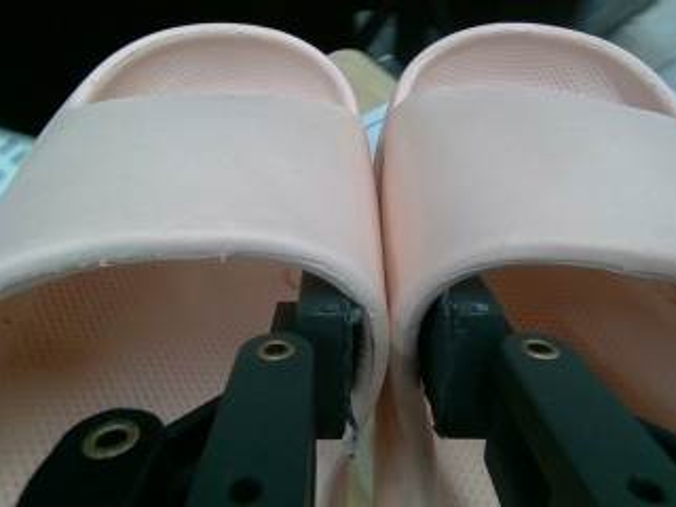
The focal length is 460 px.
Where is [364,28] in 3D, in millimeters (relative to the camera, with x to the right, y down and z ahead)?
(86, -734, 1492)

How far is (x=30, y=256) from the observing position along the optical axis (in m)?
0.08

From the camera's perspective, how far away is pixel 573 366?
6.7cm

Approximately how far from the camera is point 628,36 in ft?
5.16

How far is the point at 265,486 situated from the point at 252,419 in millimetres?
11

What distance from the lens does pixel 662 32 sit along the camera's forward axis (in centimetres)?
150.3

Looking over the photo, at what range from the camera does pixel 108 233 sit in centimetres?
7.9

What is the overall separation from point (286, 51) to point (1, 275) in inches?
5.58

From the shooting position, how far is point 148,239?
80 mm

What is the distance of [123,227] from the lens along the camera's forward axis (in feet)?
0.26

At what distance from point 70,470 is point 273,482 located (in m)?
0.03

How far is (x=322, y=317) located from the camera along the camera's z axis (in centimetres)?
8.1

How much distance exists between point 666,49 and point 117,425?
1.96m

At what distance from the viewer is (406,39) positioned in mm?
1638

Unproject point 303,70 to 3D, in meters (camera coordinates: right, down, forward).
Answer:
(-0.014, -0.074, 0.185)

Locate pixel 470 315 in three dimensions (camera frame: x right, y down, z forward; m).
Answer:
(0.022, 0.010, 0.076)
